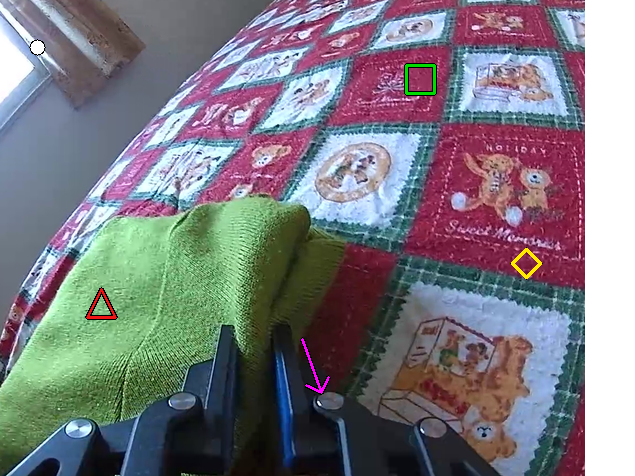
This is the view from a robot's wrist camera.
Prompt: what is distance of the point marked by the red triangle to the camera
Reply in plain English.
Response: The image puts the point marked by the red triangle at a depth of 175 millimeters.

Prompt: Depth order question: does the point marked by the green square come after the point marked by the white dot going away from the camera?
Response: no

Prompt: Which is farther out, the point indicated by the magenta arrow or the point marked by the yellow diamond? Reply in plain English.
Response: In terms of distance to the camera, between the point indicated by the magenta arrow and the point marked by the yellow diamond the larger belongs to the point marked by the yellow diamond.

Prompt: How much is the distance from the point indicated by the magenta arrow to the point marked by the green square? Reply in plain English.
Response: The distance of the point indicated by the magenta arrow from the point marked by the green square is about 230 millimeters.

